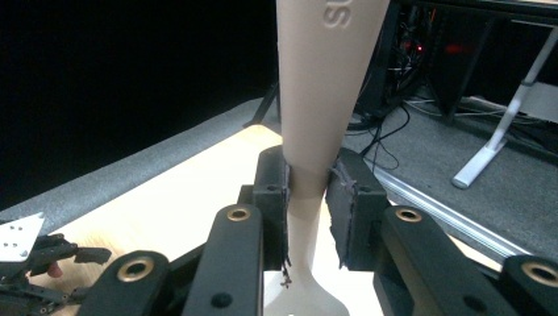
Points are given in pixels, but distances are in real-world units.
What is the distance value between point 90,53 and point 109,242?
910mm

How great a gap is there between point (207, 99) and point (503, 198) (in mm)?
1436

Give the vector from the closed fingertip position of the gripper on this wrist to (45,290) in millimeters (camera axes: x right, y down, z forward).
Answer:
(-274, 145, 211)

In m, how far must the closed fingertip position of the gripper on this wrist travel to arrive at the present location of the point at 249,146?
0.519

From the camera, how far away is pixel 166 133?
55.73 inches

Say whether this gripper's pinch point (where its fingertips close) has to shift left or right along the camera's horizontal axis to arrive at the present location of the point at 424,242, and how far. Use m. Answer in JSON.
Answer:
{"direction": "right", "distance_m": 0.022}

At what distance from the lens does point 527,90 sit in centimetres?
119.7

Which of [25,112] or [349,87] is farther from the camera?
[25,112]

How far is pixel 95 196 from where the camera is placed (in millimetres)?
1284

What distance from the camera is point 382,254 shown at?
74mm

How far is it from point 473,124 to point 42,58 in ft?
6.724

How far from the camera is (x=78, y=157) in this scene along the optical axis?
3.973ft

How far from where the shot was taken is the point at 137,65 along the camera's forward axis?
46.45 inches

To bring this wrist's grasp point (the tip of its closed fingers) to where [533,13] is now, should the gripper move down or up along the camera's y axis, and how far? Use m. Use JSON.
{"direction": "up", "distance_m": 0.368}

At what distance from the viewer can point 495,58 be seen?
62.16 inches

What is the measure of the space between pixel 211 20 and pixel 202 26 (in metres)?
0.053

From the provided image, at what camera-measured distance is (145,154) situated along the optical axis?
1490 millimetres

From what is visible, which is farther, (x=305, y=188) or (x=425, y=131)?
(x=425, y=131)

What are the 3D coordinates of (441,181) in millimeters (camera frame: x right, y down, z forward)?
(753, 108, 1315)

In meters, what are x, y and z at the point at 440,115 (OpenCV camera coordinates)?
(0.971, -0.255, 1.709)

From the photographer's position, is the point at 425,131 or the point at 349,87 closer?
the point at 349,87

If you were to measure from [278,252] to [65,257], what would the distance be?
42.4cm

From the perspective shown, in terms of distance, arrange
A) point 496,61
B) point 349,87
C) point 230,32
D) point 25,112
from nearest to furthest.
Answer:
point 349,87 → point 25,112 → point 230,32 → point 496,61

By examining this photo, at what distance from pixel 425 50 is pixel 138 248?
1870mm

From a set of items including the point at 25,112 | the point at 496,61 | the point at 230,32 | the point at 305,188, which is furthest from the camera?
the point at 496,61

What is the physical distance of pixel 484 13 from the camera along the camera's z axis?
787mm

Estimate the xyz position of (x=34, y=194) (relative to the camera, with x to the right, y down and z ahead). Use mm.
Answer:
(-1021, 153, 1189)
